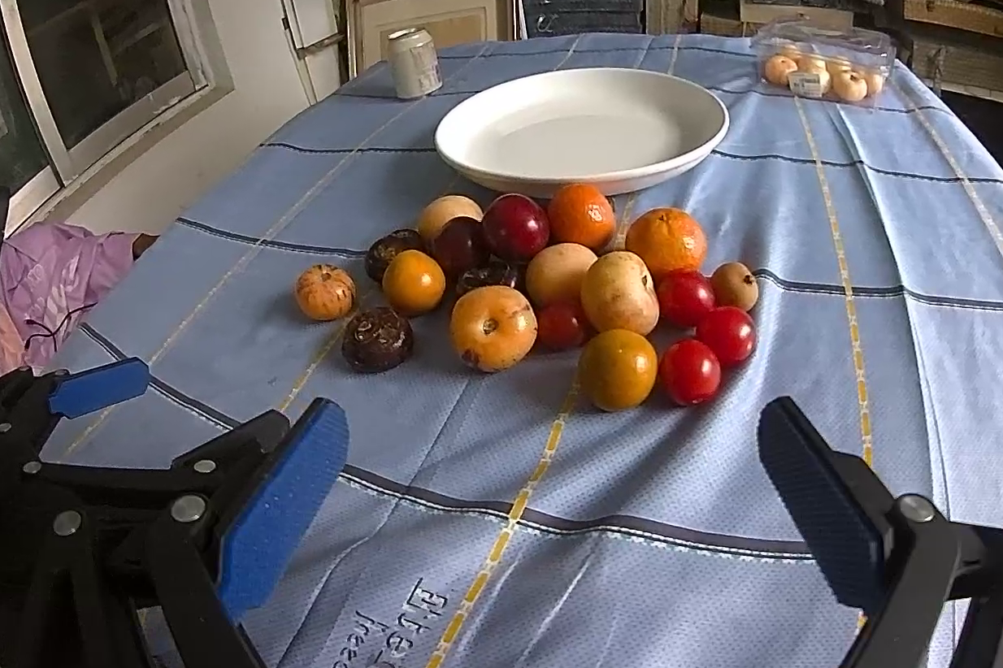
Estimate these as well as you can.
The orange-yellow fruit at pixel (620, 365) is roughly 3.6 centimeters across.
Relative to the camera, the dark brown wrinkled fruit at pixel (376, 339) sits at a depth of 25.9 centimeters.
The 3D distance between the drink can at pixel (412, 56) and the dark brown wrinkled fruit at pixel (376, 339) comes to 45.4 centimeters.
